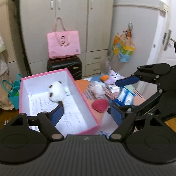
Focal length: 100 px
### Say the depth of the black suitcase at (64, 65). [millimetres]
940

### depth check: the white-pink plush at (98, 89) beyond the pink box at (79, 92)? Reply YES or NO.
YES

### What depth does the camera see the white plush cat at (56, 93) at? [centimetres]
38.4

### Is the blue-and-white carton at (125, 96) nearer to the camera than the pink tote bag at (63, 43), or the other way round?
blue-and-white carton

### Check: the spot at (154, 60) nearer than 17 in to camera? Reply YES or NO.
NO

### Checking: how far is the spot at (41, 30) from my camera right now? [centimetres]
79.8

